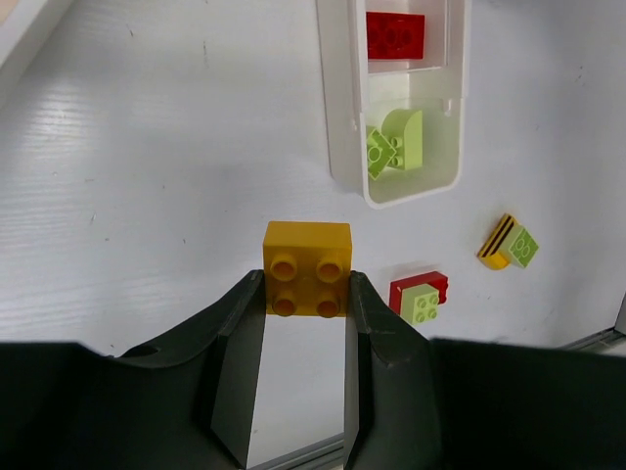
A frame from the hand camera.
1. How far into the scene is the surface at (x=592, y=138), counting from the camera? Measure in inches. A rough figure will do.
19 in
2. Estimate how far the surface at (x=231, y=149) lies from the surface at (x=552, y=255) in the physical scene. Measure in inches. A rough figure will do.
19 in
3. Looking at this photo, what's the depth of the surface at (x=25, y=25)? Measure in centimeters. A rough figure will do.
14 cm
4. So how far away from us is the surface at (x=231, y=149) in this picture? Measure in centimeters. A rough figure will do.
28 cm
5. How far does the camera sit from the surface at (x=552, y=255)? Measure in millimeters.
530 mm
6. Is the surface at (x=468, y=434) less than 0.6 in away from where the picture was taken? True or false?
False
